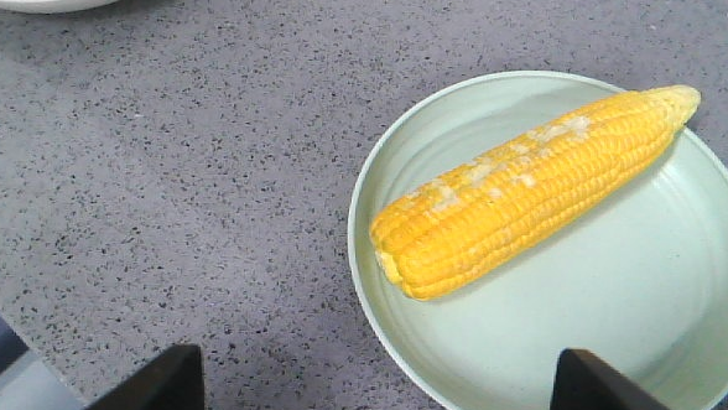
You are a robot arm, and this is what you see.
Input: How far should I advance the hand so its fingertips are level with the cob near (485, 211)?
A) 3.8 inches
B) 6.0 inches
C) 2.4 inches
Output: B) 6.0 inches
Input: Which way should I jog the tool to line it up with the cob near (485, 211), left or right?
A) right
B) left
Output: A) right
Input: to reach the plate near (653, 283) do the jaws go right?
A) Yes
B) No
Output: A) Yes
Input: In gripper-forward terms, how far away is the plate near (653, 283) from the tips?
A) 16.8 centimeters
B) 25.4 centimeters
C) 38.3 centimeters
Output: A) 16.8 centimeters
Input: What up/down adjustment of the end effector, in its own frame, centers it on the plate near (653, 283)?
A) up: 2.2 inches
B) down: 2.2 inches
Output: B) down: 2.2 inches
